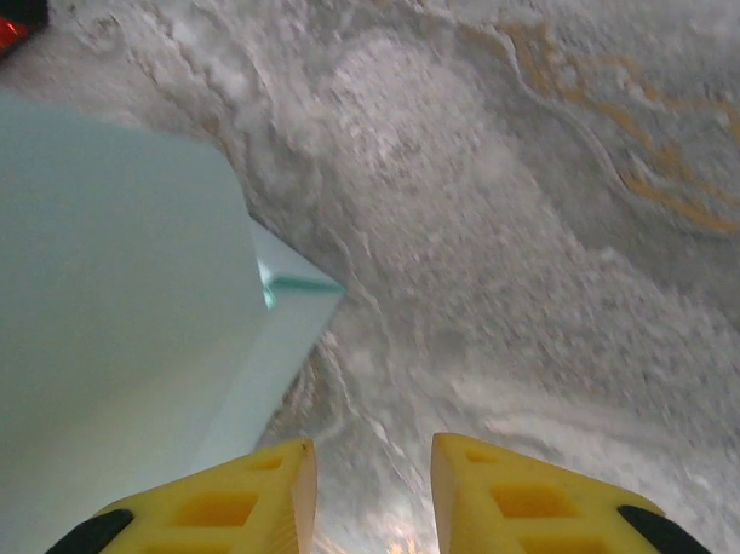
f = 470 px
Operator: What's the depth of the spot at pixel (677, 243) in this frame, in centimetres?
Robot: Close to 11.5 cm.
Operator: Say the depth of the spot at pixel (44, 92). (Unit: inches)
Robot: 9.4 in, roughly.
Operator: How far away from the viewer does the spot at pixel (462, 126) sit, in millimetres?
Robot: The depth is 140 mm.
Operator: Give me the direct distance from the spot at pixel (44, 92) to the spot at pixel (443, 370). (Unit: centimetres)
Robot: Estimated: 24.5 cm.
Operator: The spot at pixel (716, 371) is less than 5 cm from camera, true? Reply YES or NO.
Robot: NO
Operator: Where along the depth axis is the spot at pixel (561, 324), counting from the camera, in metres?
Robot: Maybe 0.126 m.
